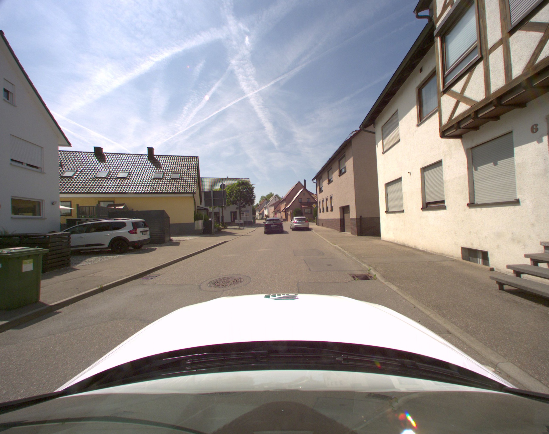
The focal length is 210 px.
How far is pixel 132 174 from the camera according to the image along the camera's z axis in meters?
19.2

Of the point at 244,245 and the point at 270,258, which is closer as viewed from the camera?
the point at 270,258

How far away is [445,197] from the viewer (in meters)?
5.97

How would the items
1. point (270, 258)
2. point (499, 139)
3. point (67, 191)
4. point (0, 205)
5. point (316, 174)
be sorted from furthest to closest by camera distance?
point (316, 174) > point (67, 191) > point (0, 205) > point (270, 258) > point (499, 139)

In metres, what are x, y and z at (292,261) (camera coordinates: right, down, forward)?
(0.46, 1.52, 6.87)

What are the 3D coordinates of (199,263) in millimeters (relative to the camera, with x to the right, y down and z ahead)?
(-2789, 1683, 7267)

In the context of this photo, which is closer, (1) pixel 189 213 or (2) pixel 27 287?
(2) pixel 27 287

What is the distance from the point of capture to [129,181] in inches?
725

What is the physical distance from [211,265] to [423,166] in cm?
792

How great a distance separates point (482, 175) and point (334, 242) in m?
6.46

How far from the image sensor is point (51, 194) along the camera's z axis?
12.0 metres

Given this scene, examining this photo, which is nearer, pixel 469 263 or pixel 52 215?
pixel 469 263

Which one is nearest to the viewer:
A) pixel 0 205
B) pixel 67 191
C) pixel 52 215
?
pixel 0 205

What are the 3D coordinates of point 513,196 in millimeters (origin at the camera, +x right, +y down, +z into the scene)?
(4690, -386, 4092)

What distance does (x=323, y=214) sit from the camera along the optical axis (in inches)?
945

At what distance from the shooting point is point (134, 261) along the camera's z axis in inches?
309

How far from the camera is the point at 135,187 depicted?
18.1 meters

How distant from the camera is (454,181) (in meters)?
5.63

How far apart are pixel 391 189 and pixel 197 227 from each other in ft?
54.3

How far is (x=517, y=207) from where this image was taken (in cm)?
403

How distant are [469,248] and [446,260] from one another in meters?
0.62

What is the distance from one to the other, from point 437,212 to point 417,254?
1.41 metres

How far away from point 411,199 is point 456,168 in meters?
2.41
